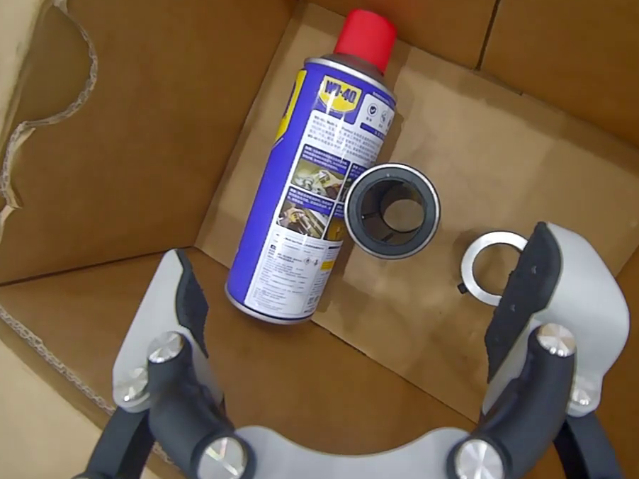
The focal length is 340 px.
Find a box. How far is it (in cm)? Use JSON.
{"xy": [134, 48], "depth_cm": 16.1}
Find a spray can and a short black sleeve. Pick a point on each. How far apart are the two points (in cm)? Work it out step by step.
Spray can: at (314, 183), depth ≈ 19.1 cm
Short black sleeve: at (393, 213), depth ≈ 24.8 cm
Gap in the image plane ≈ 5.1 cm
Depth gap = 24.8 - 19.1 = 5.7 cm
Distance = sqrt(gap in the image plane^2 + depth gap^2) = sqrt(5.1^2 + 5.7^2) = 7.6 cm
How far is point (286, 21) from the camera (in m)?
0.246
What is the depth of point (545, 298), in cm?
7.9
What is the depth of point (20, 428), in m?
0.138
